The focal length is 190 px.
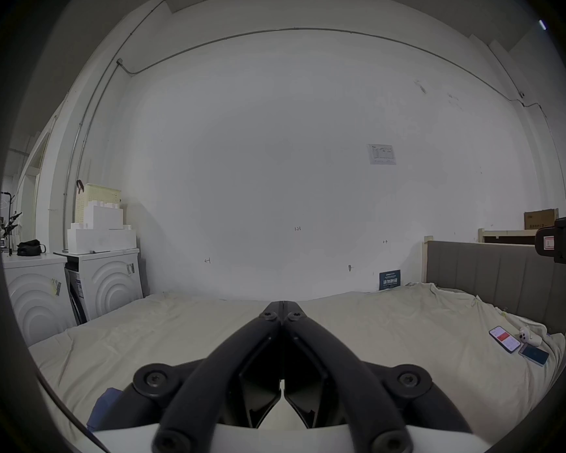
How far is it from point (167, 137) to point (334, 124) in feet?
4.534

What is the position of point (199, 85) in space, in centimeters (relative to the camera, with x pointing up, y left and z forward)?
(130.8, 78.2, 127.0)

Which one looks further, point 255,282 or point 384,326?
point 255,282

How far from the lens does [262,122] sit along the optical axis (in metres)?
1.224

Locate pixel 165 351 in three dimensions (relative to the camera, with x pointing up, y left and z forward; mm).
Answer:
(-469, 435, 489)

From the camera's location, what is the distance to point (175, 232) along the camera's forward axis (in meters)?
1.247

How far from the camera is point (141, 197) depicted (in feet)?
4.199

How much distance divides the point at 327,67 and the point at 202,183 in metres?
1.484

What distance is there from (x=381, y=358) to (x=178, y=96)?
89.51 inches

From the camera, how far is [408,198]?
1.152m

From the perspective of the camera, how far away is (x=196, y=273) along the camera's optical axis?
1.226 m

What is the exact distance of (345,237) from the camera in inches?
46.23

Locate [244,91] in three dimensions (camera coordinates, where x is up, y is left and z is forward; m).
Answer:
(1.120, 0.320, 1.241)

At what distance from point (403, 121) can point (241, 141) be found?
4.415ft

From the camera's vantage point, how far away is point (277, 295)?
3.881 ft

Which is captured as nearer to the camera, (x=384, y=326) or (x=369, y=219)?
(x=384, y=326)

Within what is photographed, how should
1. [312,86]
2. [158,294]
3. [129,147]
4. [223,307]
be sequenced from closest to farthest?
[223,307], [158,294], [312,86], [129,147]

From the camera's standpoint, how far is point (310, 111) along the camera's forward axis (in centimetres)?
120.8

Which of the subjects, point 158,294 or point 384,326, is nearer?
point 384,326

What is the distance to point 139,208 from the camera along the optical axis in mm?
1278

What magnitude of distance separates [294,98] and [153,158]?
1.298 meters

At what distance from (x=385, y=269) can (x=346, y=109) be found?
123.4 centimetres

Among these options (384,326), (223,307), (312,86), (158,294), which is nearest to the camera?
(384,326)
